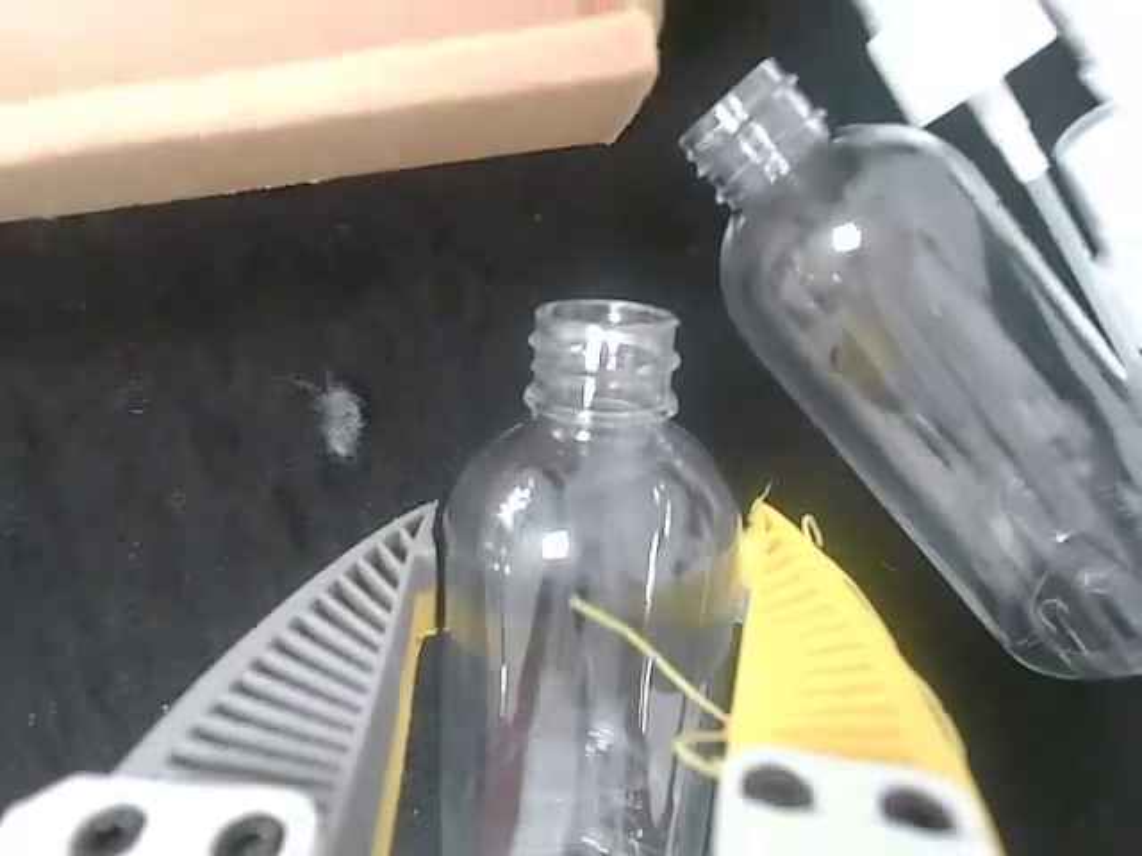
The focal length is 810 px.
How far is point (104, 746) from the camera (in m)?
0.17
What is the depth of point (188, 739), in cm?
8.1
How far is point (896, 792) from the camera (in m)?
0.07
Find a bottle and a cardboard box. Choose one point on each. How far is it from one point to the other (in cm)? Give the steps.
Bottle: pixel (596, 503), depth ≈ 11.1 cm
Cardboard box: pixel (136, 102), depth ≈ 9.3 cm
Gap in the image plane ≈ 7.2 cm
Depth gap = 11.1 - 9.3 = 1.8 cm
Total distance = √(gap in the image plane² + depth gap²) = √(7.2² + 1.8²) = 7.4 cm
